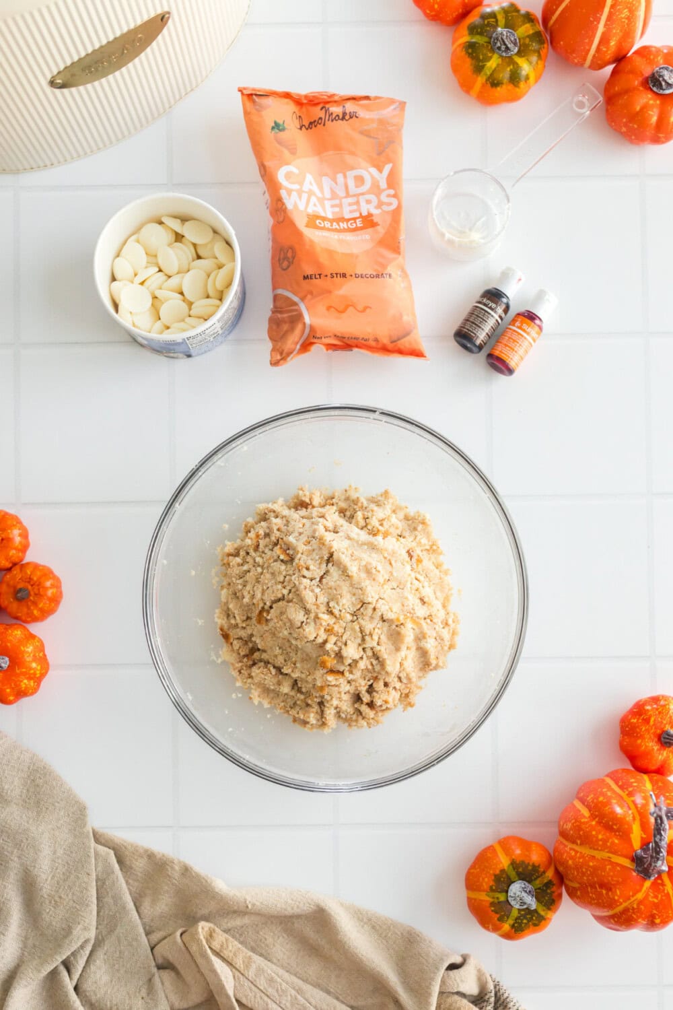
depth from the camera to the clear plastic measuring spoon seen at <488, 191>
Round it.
85 cm
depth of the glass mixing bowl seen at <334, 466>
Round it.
83 cm
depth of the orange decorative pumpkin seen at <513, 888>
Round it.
82 cm
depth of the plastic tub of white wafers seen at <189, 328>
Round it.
82 cm
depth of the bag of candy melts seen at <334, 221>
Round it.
82 cm
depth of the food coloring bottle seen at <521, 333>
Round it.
83 cm
